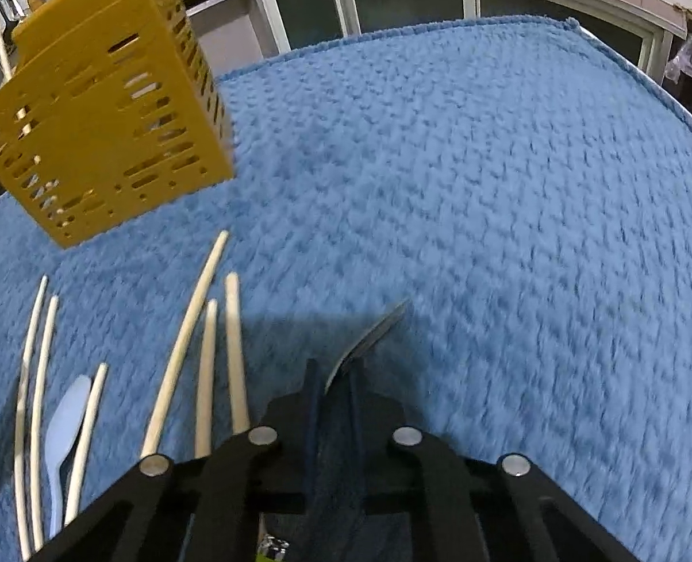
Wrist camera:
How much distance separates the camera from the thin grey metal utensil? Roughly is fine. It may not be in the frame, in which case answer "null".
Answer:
approx. 5 inches
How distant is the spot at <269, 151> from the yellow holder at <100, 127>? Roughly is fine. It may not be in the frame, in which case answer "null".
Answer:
approx. 4 inches
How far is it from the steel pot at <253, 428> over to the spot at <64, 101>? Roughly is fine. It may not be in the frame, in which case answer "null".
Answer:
null
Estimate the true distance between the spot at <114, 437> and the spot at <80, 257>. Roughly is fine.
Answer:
approx. 5 inches
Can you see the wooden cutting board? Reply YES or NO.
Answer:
NO
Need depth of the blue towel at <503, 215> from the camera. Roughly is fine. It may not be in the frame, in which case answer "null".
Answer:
approx. 6 inches
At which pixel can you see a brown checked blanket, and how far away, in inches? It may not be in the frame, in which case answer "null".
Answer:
null
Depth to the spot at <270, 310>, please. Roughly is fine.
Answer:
approx. 6 inches
